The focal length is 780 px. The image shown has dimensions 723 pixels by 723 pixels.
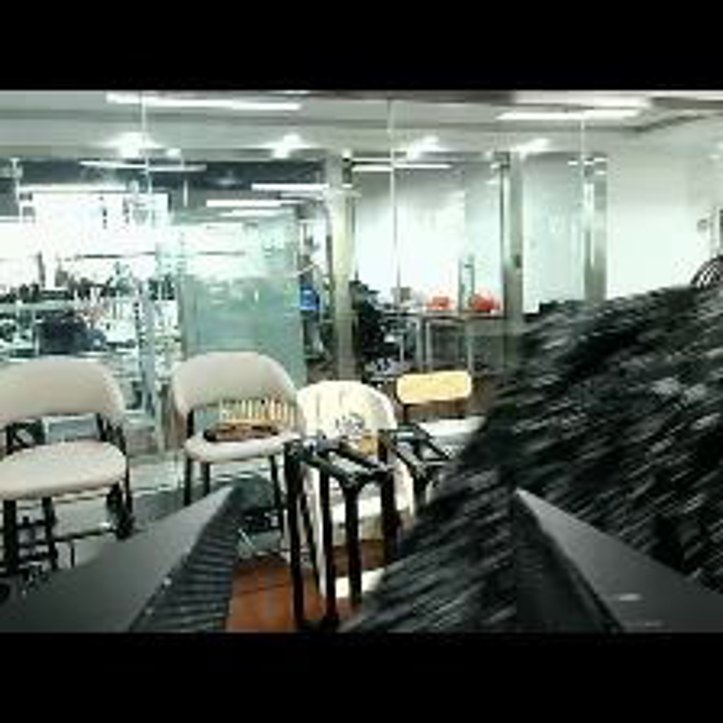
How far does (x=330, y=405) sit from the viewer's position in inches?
108.04

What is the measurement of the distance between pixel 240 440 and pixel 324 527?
514 millimetres

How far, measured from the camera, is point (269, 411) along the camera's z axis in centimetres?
283.8

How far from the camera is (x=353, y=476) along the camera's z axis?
1930 mm

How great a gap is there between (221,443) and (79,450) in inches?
20.44

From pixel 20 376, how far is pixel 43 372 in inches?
2.94

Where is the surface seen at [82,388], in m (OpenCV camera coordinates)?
(-0.907, 0.040, 2.698)

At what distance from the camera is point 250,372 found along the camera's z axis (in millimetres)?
2848

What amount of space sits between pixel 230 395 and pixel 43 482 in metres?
0.708

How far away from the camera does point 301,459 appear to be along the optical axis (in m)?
2.206

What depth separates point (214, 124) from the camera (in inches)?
135.71

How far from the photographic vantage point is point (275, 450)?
102.18 inches

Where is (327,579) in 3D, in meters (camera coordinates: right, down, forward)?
(-0.043, 0.634, 2.421)

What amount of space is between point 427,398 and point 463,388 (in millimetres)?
172

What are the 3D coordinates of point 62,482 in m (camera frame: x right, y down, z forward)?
(-0.869, 0.328, 2.405)

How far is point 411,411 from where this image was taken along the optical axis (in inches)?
118.06

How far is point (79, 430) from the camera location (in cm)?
297.5
